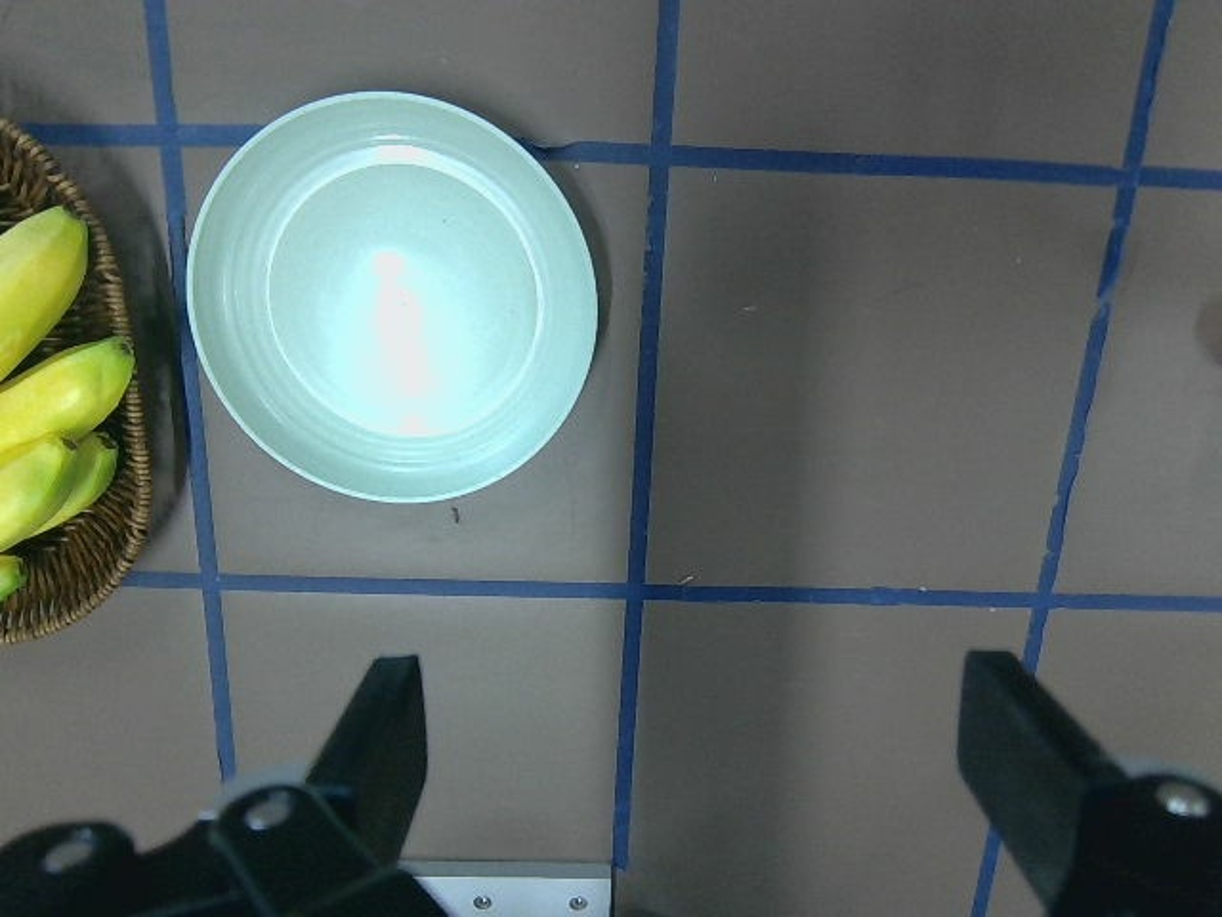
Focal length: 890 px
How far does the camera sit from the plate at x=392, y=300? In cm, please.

44.8 cm.

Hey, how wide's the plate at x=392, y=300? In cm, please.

19.5 cm.

